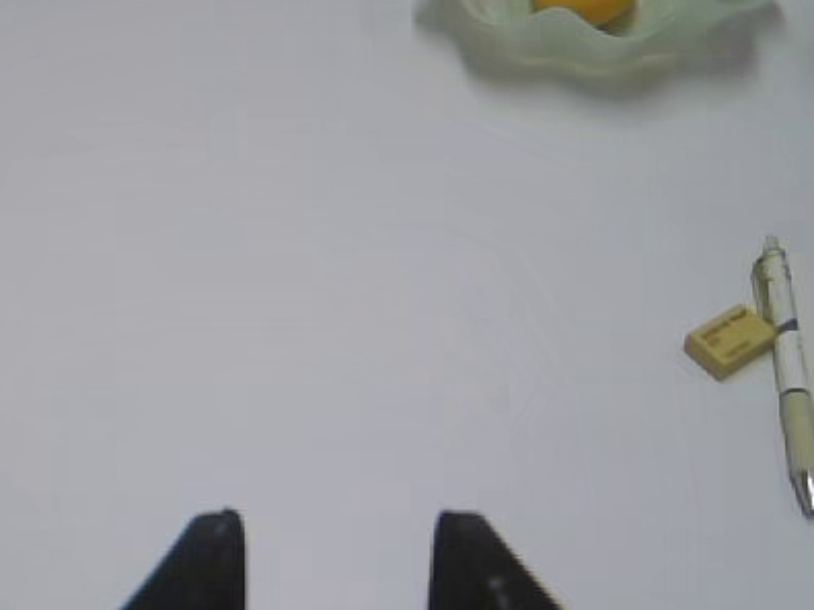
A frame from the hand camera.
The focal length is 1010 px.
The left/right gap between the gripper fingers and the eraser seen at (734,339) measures 17.4cm to the right.
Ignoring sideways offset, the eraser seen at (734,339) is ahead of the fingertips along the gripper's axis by 29.6cm.
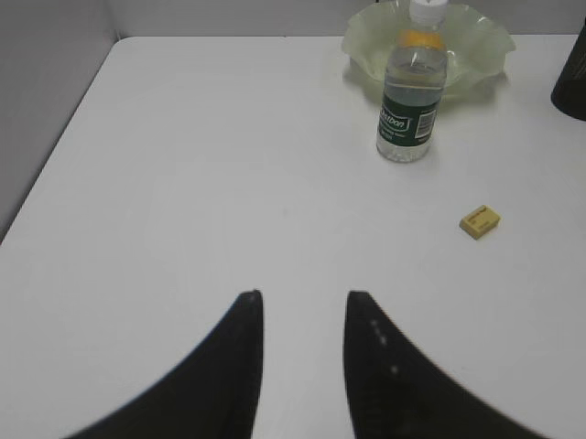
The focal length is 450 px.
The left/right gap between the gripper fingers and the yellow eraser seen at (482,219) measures 17.7cm to the right.
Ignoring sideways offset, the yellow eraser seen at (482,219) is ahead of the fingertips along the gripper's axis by 29.7cm.
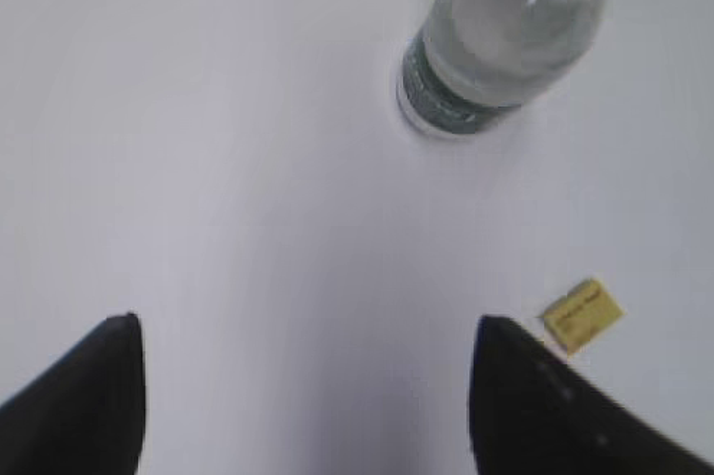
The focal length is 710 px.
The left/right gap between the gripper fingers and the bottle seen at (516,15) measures 7.4cm to the right.
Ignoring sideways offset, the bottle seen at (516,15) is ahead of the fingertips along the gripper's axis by 14.8cm.
